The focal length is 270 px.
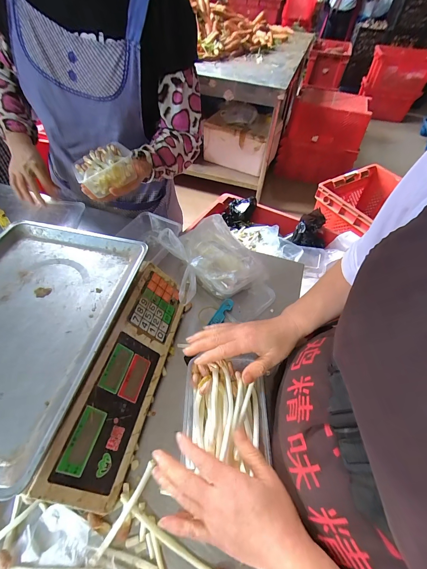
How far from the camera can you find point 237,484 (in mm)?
258

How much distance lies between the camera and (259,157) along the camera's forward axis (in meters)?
1.962

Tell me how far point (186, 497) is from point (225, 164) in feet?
6.959

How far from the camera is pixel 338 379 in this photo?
259 mm

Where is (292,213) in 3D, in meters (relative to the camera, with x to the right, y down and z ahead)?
(0.605, -0.544, 2.026)

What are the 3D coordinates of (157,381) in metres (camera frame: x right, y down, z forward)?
(-0.087, 0.150, 0.412)

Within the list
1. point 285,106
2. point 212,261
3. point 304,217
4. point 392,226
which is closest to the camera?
point 392,226

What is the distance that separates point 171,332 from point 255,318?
16.5 cm

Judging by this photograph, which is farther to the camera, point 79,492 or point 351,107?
point 351,107

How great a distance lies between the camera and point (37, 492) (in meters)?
0.268

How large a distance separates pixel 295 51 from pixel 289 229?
5.299 feet

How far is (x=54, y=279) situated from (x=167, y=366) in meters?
0.227

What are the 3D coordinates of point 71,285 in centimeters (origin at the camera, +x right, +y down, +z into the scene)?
(-21.9, 0.2, 40.9)

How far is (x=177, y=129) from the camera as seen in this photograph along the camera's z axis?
0.698 meters

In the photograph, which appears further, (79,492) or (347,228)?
(347,228)

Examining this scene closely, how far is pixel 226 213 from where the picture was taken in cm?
112.5

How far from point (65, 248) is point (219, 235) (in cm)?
30.0

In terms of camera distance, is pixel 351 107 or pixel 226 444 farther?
pixel 351 107

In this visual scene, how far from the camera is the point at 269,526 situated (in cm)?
24.0

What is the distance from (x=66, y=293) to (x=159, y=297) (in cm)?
14.4

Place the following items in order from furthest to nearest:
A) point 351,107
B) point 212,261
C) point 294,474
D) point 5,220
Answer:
point 351,107 > point 5,220 > point 212,261 > point 294,474

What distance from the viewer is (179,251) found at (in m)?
0.536

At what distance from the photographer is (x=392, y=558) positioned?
8.02 inches
